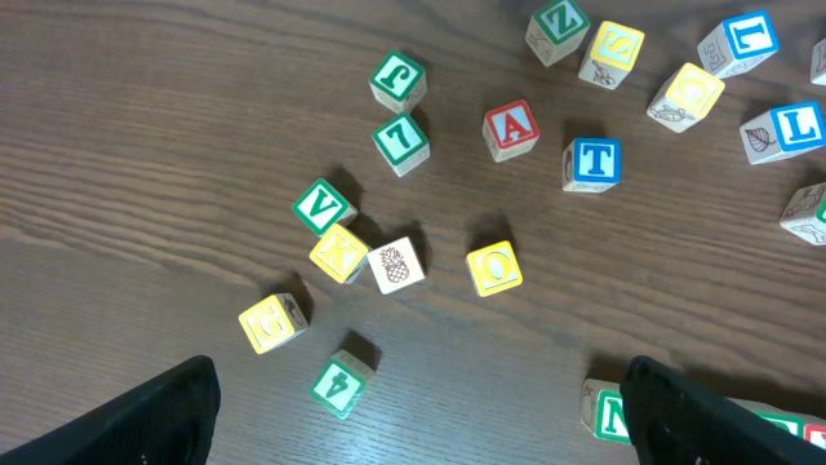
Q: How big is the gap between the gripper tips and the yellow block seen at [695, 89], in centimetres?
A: 29.2cm.
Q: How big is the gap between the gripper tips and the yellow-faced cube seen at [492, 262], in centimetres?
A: 18.7cm.
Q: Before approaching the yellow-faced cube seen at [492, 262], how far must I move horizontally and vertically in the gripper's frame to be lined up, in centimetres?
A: Right: 5.0cm and down: 6.6cm.
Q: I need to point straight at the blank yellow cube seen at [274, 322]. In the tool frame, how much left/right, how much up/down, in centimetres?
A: Left: 9.5cm and down: 10.5cm.
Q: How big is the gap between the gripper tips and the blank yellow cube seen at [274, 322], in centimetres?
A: 20.9cm.
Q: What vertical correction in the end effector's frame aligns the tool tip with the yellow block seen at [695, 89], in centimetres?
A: Up: 3.6cm.
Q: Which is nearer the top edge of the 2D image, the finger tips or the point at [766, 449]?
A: The finger tips.
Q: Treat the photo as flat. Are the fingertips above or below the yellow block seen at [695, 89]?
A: Below.
